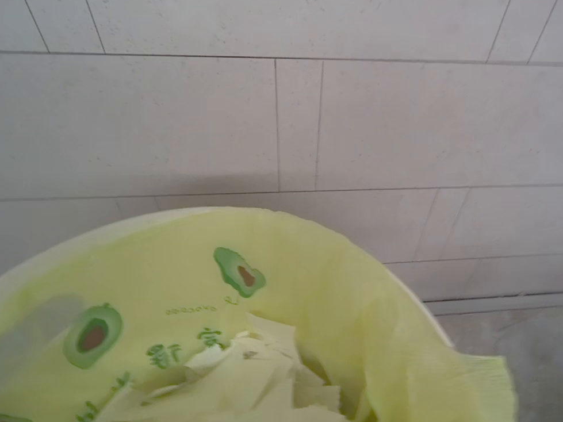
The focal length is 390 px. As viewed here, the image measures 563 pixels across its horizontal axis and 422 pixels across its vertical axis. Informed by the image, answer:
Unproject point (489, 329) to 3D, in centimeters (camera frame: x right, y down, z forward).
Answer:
(28.8, 15.3, 48.6)

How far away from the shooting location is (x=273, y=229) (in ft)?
0.780

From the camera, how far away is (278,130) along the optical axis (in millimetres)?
350

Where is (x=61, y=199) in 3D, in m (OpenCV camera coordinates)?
(-0.201, -0.009, 0.398)

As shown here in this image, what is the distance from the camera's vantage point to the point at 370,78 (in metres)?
0.315

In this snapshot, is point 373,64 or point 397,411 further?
point 373,64

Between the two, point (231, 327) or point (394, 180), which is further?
point (394, 180)

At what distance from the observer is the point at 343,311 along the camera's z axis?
0.218 meters

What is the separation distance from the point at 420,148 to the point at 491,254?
0.212 metres

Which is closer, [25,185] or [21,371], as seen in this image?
[21,371]

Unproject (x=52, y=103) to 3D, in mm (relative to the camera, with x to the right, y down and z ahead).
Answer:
(-175, -77, 338)

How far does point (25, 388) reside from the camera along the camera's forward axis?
0.231m

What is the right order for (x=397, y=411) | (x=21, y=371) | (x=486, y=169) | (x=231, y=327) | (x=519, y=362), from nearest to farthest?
(x=397, y=411)
(x=21, y=371)
(x=231, y=327)
(x=486, y=169)
(x=519, y=362)

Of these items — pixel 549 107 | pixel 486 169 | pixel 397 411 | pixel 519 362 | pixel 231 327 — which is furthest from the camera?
pixel 519 362

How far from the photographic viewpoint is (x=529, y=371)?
1.461 feet

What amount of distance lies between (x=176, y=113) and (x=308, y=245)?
0.178m

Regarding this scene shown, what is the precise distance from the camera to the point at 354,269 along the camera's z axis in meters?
0.206

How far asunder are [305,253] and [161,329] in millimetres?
120

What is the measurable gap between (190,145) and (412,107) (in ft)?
0.652

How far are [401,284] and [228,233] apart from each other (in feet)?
0.366

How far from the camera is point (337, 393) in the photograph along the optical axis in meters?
0.263

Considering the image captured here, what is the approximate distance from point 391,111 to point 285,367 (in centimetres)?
21.9

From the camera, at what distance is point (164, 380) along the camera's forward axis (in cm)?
30.8
